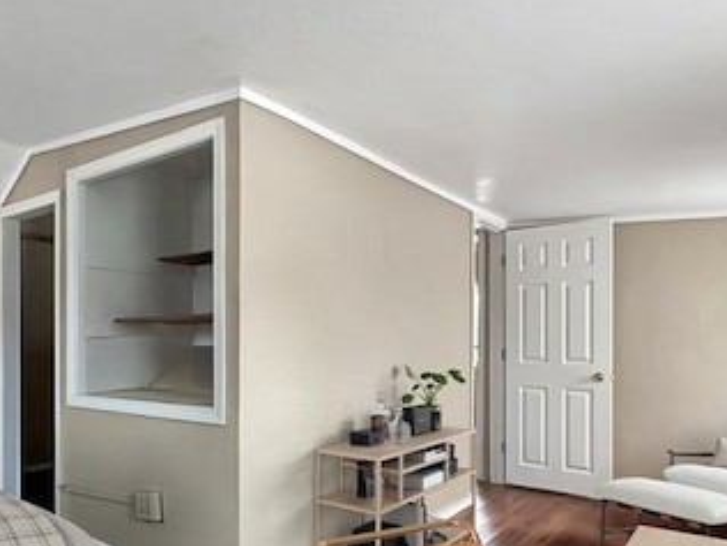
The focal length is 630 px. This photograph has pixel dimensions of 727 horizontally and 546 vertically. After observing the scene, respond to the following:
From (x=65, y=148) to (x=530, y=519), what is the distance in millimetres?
3880

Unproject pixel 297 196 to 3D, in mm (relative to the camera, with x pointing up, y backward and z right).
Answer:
(344, -3025, -331)

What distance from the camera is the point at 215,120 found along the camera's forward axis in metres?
2.73

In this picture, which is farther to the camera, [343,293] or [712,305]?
[712,305]

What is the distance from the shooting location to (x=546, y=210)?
5469 mm

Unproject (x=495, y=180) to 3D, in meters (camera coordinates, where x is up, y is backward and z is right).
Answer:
(0.56, -4.45, 0.78)

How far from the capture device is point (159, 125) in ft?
9.57

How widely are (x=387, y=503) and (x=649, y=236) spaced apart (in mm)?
3495

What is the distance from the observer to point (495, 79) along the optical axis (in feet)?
9.07

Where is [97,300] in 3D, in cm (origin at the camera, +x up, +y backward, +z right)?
(-15, -330, -148)

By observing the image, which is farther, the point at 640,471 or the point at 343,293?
the point at 640,471

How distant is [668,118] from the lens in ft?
11.0

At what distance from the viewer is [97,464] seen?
117 inches

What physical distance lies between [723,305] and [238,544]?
4.26 meters

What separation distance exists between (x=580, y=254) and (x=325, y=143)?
2.81 metres

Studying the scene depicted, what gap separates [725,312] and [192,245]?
394cm

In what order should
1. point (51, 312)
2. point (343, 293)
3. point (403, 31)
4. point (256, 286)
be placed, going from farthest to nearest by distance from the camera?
point (51, 312) > point (343, 293) > point (256, 286) > point (403, 31)

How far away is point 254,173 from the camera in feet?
9.01

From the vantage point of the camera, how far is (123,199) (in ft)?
11.6

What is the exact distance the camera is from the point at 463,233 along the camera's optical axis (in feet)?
16.4

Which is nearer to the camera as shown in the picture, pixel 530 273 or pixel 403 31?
pixel 403 31

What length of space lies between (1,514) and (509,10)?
2212 mm

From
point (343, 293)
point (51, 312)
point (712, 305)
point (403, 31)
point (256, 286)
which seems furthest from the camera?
point (712, 305)
